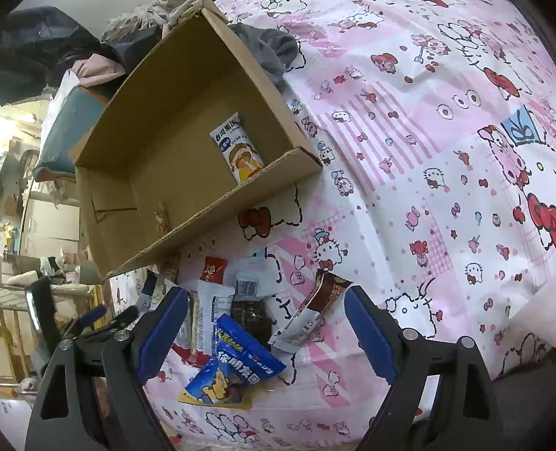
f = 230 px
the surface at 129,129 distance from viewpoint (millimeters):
238
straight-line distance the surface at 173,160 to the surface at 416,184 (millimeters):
284
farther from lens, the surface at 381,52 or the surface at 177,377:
surface at 177,377
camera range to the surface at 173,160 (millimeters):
273
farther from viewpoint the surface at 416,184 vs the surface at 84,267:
surface at 84,267
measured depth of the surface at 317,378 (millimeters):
166
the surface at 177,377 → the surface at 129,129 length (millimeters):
354
